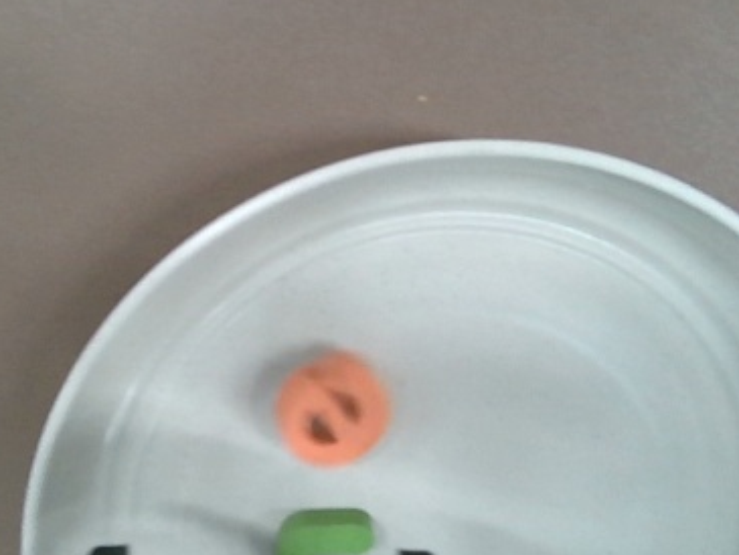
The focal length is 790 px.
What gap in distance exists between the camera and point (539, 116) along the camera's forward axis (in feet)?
0.596

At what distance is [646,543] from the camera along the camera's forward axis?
200 mm

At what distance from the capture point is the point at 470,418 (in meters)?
0.190

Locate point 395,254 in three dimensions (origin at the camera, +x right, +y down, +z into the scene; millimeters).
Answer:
(6, -5, 177)

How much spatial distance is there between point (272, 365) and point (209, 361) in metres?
0.015

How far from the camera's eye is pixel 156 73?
0.565 ft

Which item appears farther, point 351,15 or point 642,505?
point 642,505

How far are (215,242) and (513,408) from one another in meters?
0.083

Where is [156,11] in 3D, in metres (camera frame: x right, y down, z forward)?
(-0.046, -0.058, 0.169)

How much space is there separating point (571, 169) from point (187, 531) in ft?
0.403

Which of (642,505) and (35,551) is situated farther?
(642,505)

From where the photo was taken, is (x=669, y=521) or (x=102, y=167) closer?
(x=102, y=167)

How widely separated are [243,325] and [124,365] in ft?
0.091

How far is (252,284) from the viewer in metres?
0.171

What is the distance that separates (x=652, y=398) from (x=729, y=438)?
0.021 metres

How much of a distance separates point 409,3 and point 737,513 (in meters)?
0.146

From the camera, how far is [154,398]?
0.577 feet

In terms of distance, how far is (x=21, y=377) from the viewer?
7.21 inches

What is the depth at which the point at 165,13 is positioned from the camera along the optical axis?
0.170 metres

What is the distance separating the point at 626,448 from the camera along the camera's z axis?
19.4 cm

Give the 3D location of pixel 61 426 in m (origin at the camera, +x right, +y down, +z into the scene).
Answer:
(-0.066, 0.032, 0.163)
